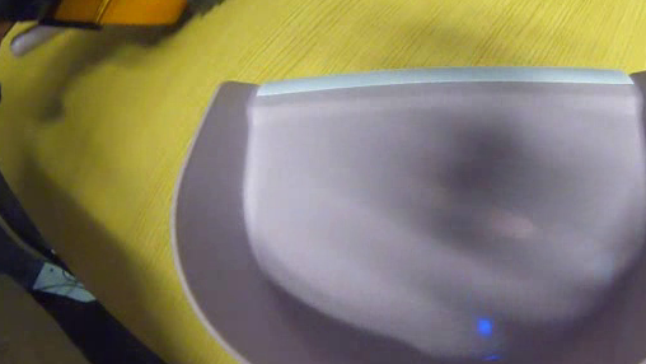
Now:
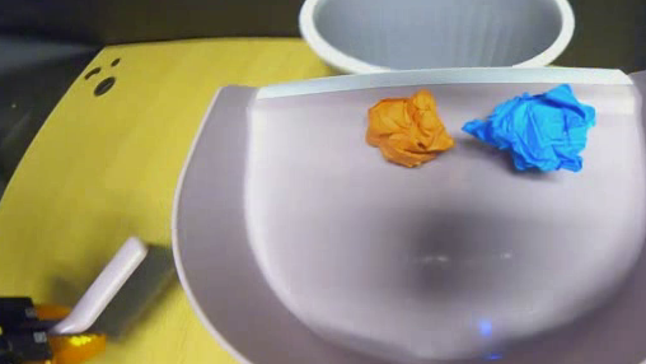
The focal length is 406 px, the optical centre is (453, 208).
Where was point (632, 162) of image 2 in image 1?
moved
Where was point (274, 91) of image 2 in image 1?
moved
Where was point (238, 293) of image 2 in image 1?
moved
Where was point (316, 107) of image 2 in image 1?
moved
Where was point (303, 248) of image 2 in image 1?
moved
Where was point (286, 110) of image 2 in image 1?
moved
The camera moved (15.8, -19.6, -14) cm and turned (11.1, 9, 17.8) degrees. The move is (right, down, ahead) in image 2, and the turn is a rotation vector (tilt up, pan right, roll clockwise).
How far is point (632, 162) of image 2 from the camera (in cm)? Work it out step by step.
Match in image 1: it moved, so can't triangulate
Depth ≈ 16.5 cm
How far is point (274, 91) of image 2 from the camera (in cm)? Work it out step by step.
Match in image 1: it moved, so can't triangulate
Depth ≈ 18.0 cm
